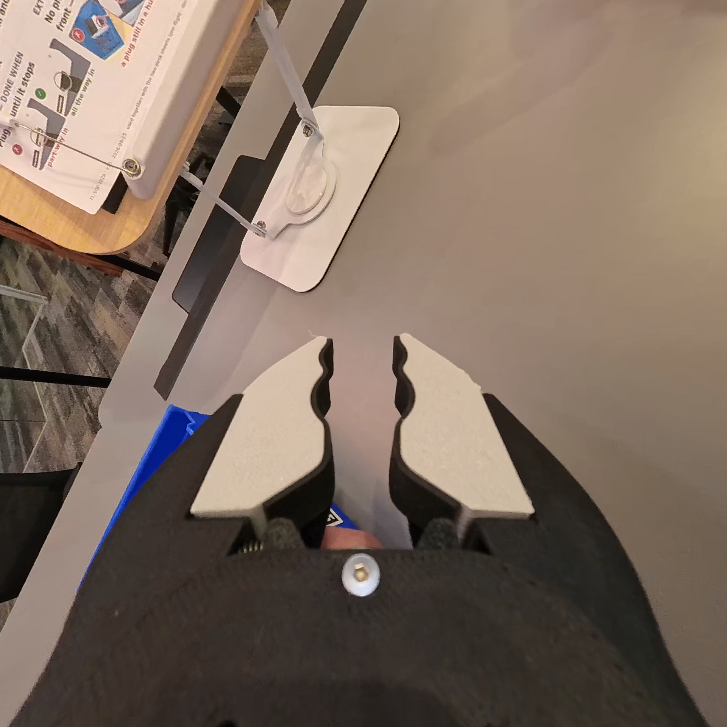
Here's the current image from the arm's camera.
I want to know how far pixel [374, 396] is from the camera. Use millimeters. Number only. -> 289
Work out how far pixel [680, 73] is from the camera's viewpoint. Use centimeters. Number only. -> 21.3
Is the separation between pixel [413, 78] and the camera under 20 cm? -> No.
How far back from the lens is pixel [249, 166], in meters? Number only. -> 0.461
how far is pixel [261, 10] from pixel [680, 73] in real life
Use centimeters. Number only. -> 31.4
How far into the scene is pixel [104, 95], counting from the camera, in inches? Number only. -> 8.4
